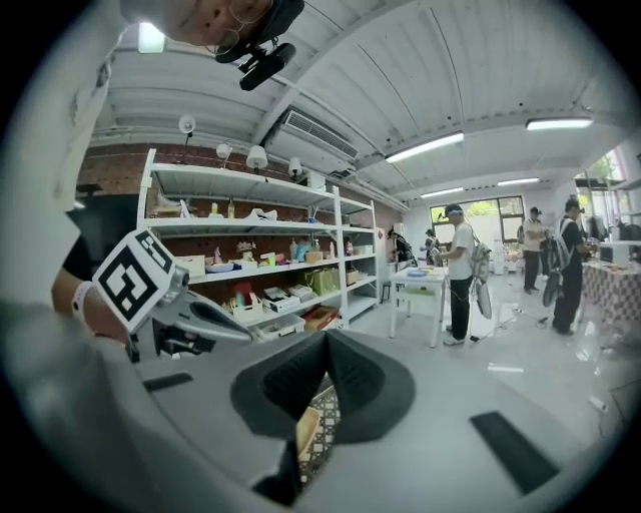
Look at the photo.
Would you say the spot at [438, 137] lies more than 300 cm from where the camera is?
no
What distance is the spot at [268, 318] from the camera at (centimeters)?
It's roughly 125.9 cm from the lens.
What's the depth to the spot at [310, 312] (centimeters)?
Close to 208.1 cm.
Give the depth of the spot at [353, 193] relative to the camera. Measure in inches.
The depth is 133.5 in.
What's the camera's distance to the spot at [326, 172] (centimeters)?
The spot at [326, 172] sits about 252.8 cm away.
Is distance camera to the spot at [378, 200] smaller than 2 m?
no
